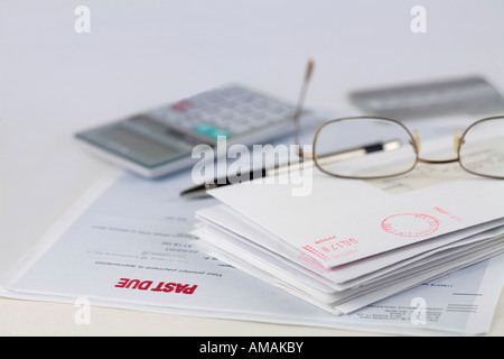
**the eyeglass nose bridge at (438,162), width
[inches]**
0.8

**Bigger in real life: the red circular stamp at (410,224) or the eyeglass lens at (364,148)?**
eyeglass lens

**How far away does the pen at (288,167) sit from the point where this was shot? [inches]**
21.7

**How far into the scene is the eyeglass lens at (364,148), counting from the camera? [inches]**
22.6

